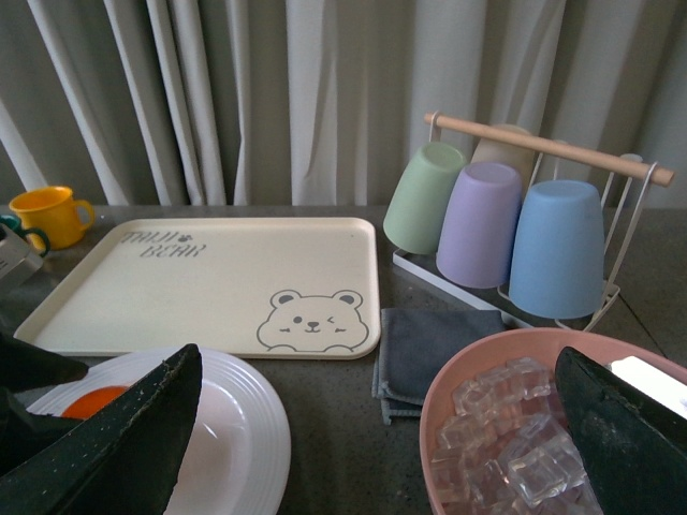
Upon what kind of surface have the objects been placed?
A dark grey, stone-like surface
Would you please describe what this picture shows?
The picture shows a cream tray with a bear design, a white plate holding a partly hidden orange-red item, a pink bowl of clear cubes, a folded grey cloth, a yellow mug and a rack of pastel cups, with dark gripper fingers in the foreground.
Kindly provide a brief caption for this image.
Tableware before pale grey curtains
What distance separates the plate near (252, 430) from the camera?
0.322 meters
